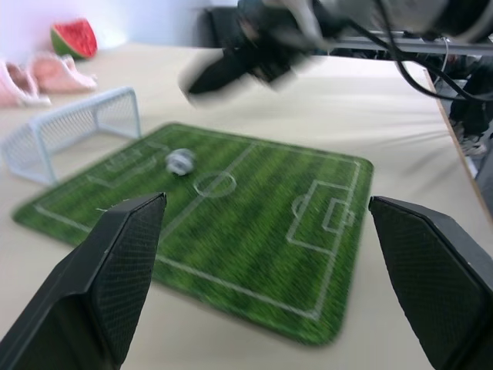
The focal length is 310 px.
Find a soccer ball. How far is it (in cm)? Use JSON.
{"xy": [180, 159], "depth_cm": 27.1}
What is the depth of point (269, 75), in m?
0.244
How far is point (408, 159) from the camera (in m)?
0.299
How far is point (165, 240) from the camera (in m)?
0.201
